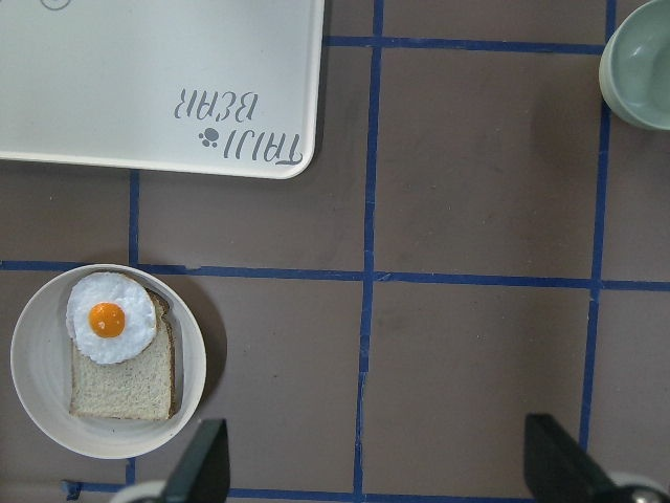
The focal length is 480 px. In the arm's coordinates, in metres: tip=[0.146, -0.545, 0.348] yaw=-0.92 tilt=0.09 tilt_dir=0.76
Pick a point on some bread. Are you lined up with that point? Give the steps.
Bread: at (133, 388)
Spot straight below the gripper: (353, 306)
Offset right in the picture ≈ -0.230 m
Offset up in the picture ≈ -0.079 m
Picture right, in the arm's axes = (cos(yaw), sin(yaw)) = (cos(-0.92), sin(-0.92)) = (0.606, -0.796)
Picture up, in the arm's axes = (-sin(yaw), cos(yaw)) = (0.796, 0.606)
Move = offset right * picture right + offset up * picture up = -0.230 * (0.606, -0.796) + (-0.079) * (0.796, 0.606) = (-0.202, 0.135) m
New position = tip + move = (0.146, -0.545) + (-0.202, 0.135) = (-0.056, -0.410) m
Length of the move = sqrt((-0.202)^2 + 0.135^2) = 0.243 m
Lined up (within 0.02 m)? 0.243 >= 0.02, so no
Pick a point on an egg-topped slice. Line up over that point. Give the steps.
Egg-topped slice: at (110, 314)
Spot straight below the gripper: (353, 306)
Offset right in the picture ≈ -0.243 m
Offset up in the picture ≈ 0.000 m
Picture right, in the arm's axes = (cos(yaw), sin(yaw)) = (cos(-0.92), sin(-0.92)) = (0.606, -0.796)
Picture up, in the arm's axes = (-sin(yaw), cos(yaw)) = (0.796, 0.606)
Move = offset right * picture right + offset up * picture up = -0.243 * (0.606, -0.796) + 0.000 * (0.796, 0.606) = (-0.147, 0.193) m
New position = tip + move = (0.146, -0.545) + (-0.147, 0.193) = (-0.001, -0.352) m
Length of the move = sqrt((-0.147)^2 + 0.193^2) = 0.243 m
Lined up before moving (within 0.02 m)? 0.243 >= 0.02, so no
